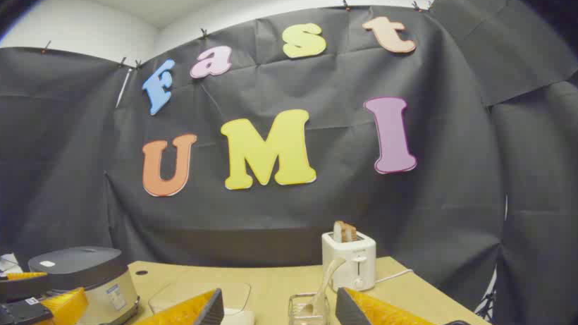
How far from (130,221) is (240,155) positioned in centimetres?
69.9

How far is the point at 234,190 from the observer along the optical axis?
87.0 cm

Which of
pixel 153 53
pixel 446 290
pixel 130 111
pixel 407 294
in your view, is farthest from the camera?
pixel 153 53

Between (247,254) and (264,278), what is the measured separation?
6.15 inches

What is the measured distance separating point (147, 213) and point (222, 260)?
17.22 inches

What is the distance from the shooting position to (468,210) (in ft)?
2.087

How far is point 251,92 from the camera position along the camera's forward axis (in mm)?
943

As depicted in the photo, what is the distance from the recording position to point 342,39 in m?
0.894

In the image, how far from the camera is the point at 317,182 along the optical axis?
811 millimetres

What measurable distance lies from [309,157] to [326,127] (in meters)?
0.143

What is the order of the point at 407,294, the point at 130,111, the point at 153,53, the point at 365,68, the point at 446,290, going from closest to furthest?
the point at 407,294, the point at 446,290, the point at 365,68, the point at 130,111, the point at 153,53

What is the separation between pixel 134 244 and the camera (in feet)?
2.960

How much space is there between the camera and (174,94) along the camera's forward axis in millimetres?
1045

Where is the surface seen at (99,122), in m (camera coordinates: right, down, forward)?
(-1.030, -0.330, 0.953)

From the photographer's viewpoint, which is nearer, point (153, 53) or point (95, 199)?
point (95, 199)

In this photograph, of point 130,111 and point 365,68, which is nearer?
point 365,68

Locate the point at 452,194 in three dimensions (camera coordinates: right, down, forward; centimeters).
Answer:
(58.7, 9.4, 67.8)

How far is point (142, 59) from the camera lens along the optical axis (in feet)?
4.023

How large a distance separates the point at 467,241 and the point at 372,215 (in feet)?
1.309

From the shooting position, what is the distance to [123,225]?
928 millimetres

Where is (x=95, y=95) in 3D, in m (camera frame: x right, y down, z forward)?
(-1.071, -0.525, 0.929)

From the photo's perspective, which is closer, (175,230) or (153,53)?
(175,230)

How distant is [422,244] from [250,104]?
90.4 centimetres
